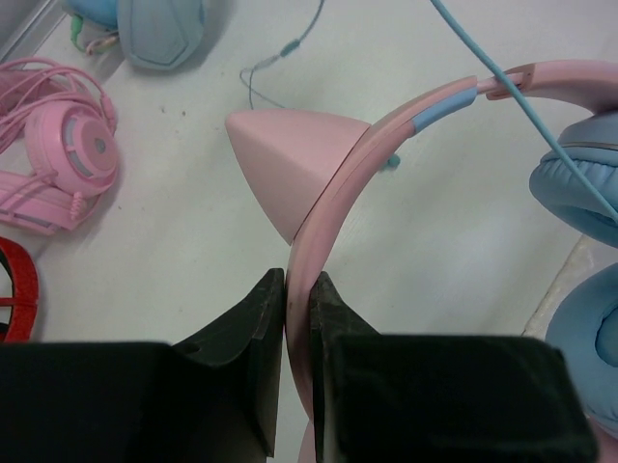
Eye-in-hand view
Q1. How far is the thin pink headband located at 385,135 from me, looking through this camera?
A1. 12.0 centimetres

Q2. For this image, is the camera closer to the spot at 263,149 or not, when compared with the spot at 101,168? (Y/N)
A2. Y

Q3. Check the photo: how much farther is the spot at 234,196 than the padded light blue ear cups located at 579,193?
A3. 32.4 centimetres

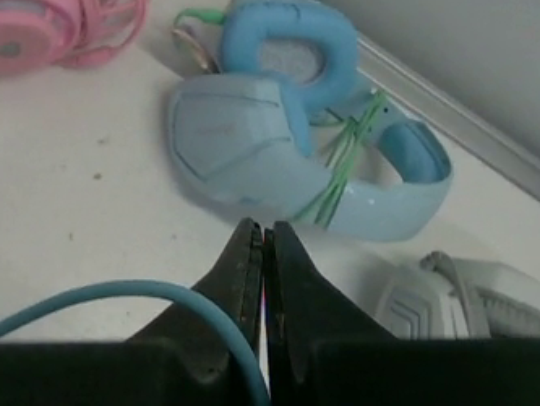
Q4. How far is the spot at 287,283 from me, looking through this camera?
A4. 10.3 centimetres

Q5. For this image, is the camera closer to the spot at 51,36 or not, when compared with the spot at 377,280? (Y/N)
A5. Y

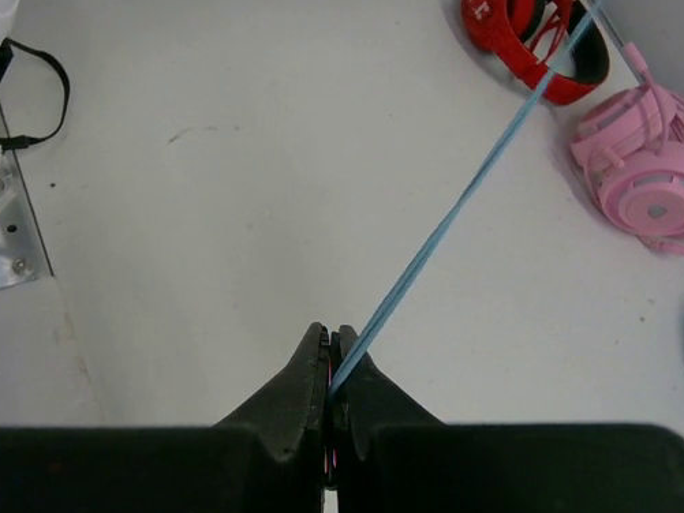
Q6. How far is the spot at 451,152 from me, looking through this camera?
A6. 53.5 centimetres

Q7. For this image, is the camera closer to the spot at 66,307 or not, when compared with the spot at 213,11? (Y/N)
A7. Y

